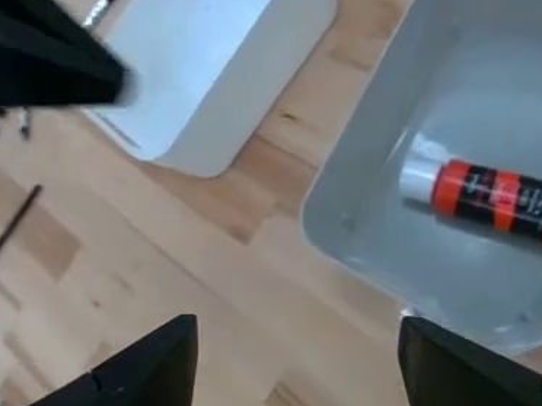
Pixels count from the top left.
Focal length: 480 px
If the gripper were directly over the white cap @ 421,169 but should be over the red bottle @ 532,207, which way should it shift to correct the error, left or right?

right

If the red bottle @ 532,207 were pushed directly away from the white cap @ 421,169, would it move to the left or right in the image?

right

